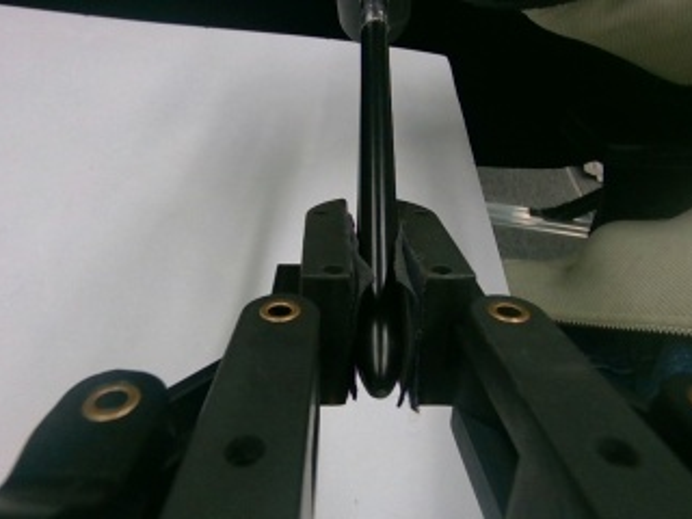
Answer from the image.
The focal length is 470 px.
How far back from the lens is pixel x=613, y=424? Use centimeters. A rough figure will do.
5 cm

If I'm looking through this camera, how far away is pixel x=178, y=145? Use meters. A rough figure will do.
0.32 m

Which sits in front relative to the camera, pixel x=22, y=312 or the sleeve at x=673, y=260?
pixel x=22, y=312

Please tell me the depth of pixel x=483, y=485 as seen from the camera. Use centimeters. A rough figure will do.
7 cm

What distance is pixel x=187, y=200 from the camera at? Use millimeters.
281 mm

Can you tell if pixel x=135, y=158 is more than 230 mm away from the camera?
yep

